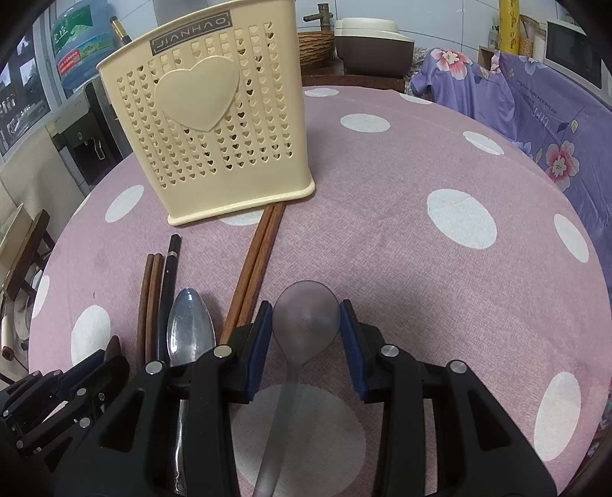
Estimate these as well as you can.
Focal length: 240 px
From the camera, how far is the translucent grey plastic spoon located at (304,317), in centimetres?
approx. 11.5 cm
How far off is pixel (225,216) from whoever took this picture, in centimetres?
approx. 19.0 cm
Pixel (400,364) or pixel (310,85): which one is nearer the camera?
pixel (400,364)
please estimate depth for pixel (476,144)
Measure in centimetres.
approx. 24.3 cm
